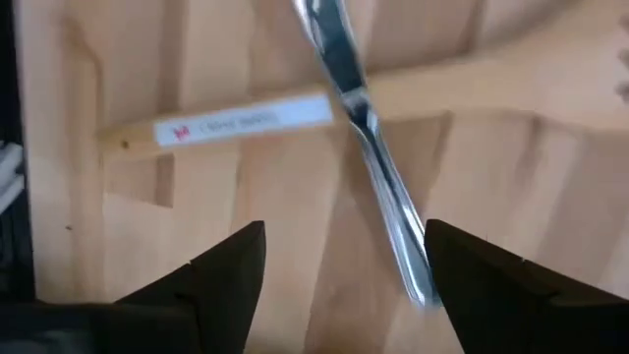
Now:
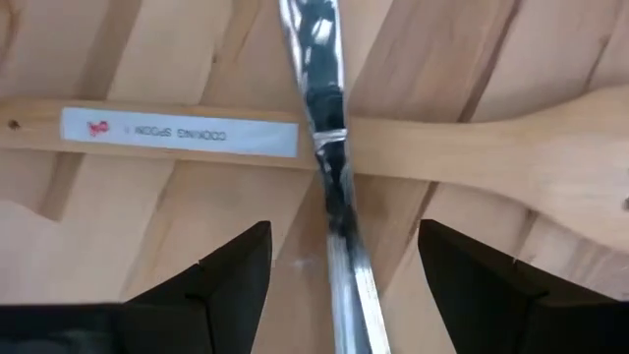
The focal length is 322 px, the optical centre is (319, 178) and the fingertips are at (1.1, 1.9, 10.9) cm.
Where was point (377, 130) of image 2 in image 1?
[393, 80]
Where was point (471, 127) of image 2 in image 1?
[471, 58]
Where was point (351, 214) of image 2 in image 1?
[386, 154]
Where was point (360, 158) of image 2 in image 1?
[383, 107]
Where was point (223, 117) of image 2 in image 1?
[269, 101]
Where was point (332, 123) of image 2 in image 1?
[353, 83]
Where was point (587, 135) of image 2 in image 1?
[576, 41]
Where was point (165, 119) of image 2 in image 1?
[227, 114]
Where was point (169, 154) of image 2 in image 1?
[236, 139]
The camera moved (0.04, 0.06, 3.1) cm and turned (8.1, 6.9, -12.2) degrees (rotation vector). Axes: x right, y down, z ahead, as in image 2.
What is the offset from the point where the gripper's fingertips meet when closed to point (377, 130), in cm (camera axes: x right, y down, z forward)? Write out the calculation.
Same point in image 1: (393, 80)
Lens distortion: small
Without the rotation = (393, 80) rotated by (-8.1, -6.9, 12.2) degrees = (365, 142)
Parallax in x = 365 - 377 = -12 px
Pixels from centre = 365 - 319 = 46 px
Depth = (focal length * move right - pixels from centre * move ahead) / parallax = (322 * 0.04 - 46 * 3.1) / (-12) = (12.88 - 142.6) / (-12) = -129.72 / (-12) = 10.8 cm
Right of the camera = (x - centre x) * depth / focal length = (377 - 319) * 10.8 / 322 = 1.9 cm
Down from the camera = (y - centre y) * depth / focal length = (130 - 178) * 10.8 / 322 = -1.6 cm
Offset = (right, down, depth) - fingertips = (1.9, -1.6, 10.8) - (1.1, 1.9, 10.9) = (0.8, -3.5, -0.1) cm
Would the fingertips close on that exact spot? no
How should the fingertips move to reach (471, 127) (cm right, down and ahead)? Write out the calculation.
Same point in image 1: (471, 58)
Lens distortion: small
Without the rotation = (471, 58) rotated by (-8.1, -6.9, 12.2) degrees = (437, 139)
Parallax in x = 437 - 471 = -34 px
Pixels from centre = 437 - 319 = 118 px
Depth = (focal length * move right - pixels from centre * move ahead) / parallax = (322 * 0.04 - 118 * 3.1) / (-34) = (12.88 - 365.8) / (-34) = -352.92 / (-34) = 10.4 cm
Right of the camera = (x - centre x) * depth / focal length = (471 - 319) * 10.4 / 322 = 4.9 cm
Down from the camera = (y - centre y) * depth / focal length = (127 - 178) * 10.4 / 322 = -1.6 cm
Offset = (right, down, depth) - fingertips = (4.9, -1.6, 10.4) - (1.1, 1.9, 10.9) = (3.8, -3.5, -0.5) cm
Would the fingertips close on that exact spot? no
